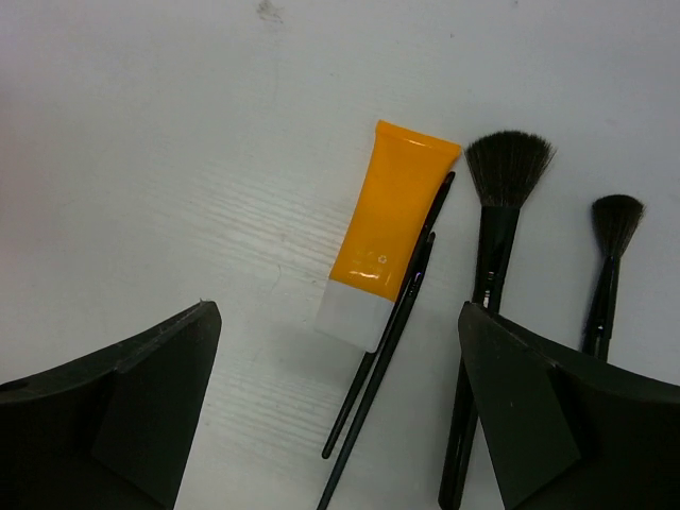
Q1. camera to the orange-white tube at <384, 239> distance pls
(in cm) Leave out the unit.
A1. 20.7

Q2. So is the spot at <285, 407> further from the camera than 30 centimeters, would you say? Reply YES or NO.
A2. NO

Q3. Distance, the spot at <564, 128> to the orange-white tube at <384, 239>? (in cm) Leave out the unit.
A3. 11.6

Q4. Say how far the spot at <507, 282> is from the spot at <300, 158>. (in cm) Leave out the unit.
A4. 12.8

Q5. How far apart are the spot at <422, 290> and the spot at <135, 49> in real space, point to point? (in cm) Leave out the unit.
A5. 22.0

